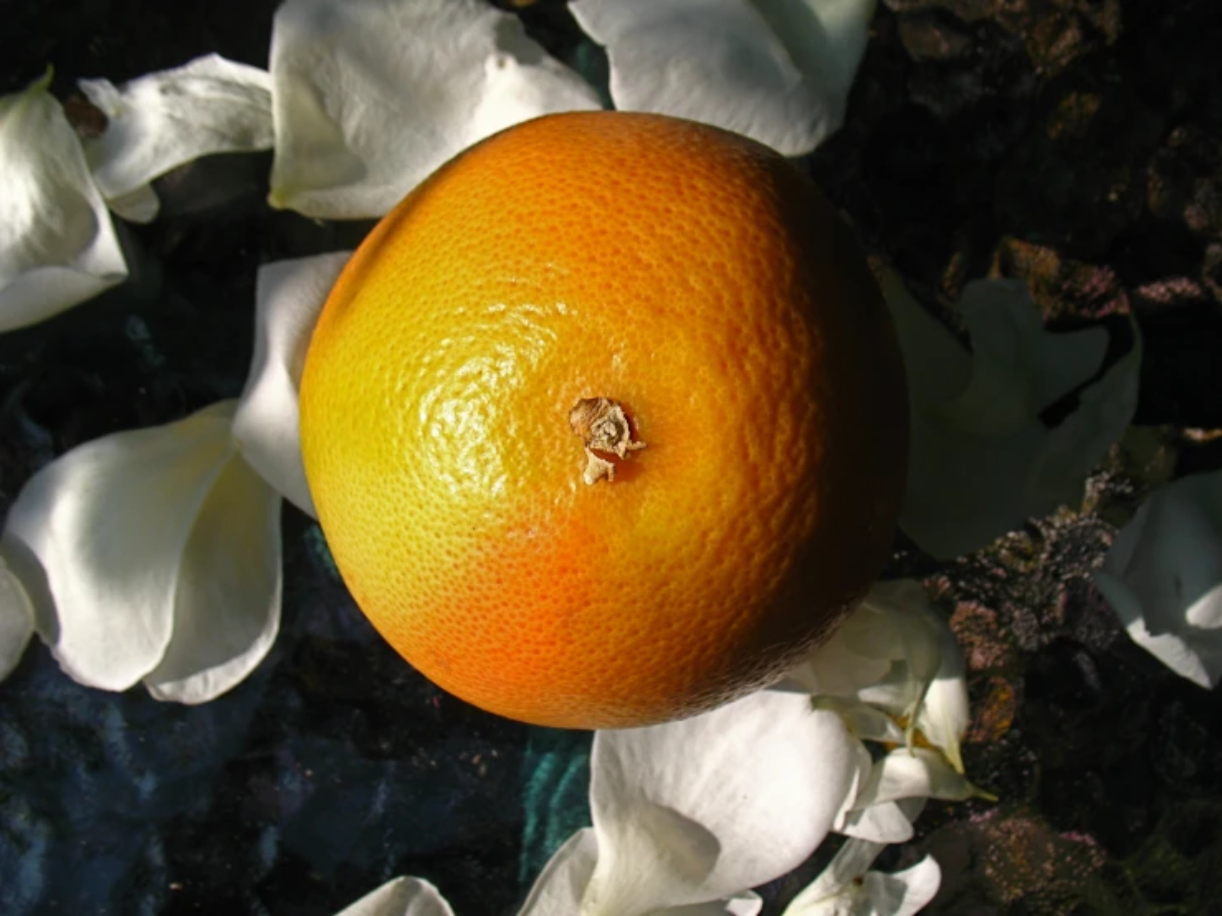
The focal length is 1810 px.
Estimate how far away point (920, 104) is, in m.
0.37
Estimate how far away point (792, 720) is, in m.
0.35
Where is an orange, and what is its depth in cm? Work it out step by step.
Pixel: (678, 376)
Edge pixels: (500, 713), (713, 128)
Size in pixels = √((713 - 500)² + (713 - 128)²) = 623 px
Real size ≈ 9.3 cm
Depth = focal length · real size / size in pixels = 1810 · 9.3 / 623 = 27.0 cm
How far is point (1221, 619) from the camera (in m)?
0.35
